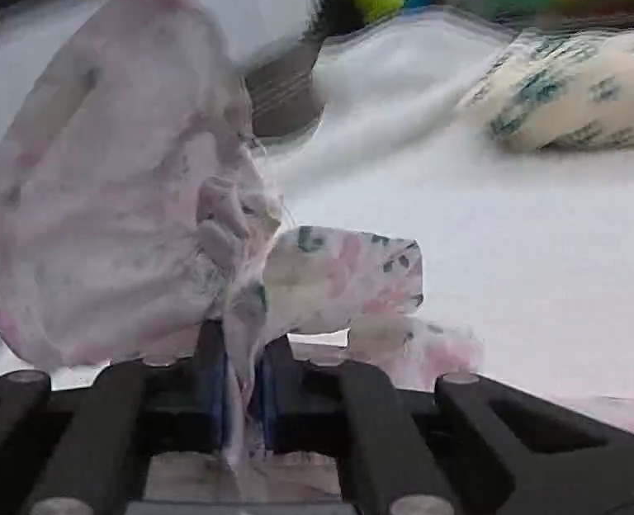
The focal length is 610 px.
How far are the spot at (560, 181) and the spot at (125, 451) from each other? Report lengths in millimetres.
It comes to 254 mm.
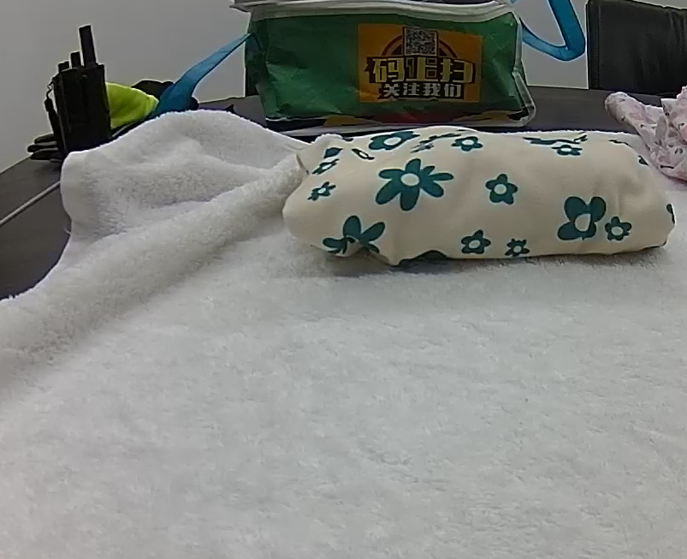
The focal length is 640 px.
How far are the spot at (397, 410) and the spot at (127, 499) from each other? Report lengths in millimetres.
It comes to 92 mm.
